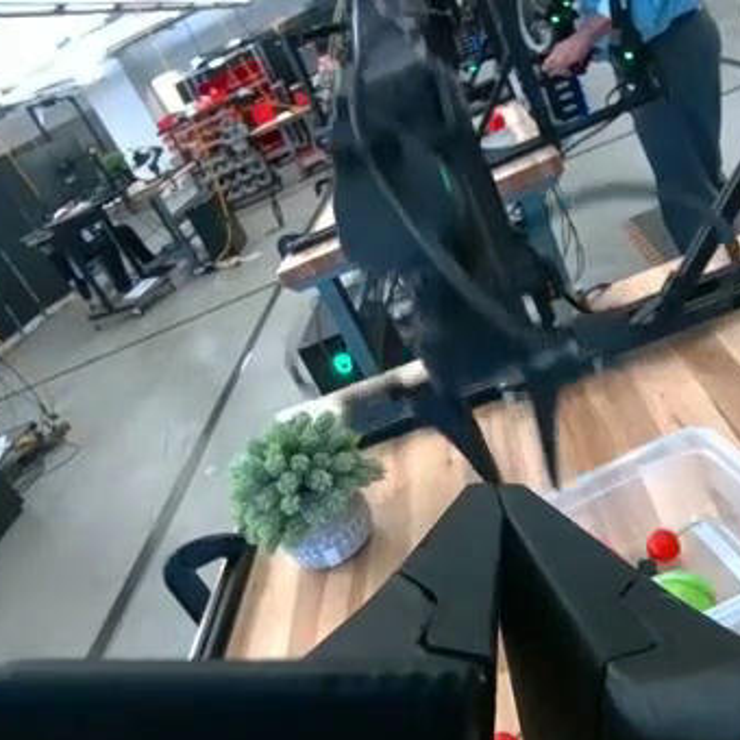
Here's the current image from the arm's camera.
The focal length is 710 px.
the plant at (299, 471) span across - 5.1 inches
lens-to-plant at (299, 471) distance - 24.2 inches
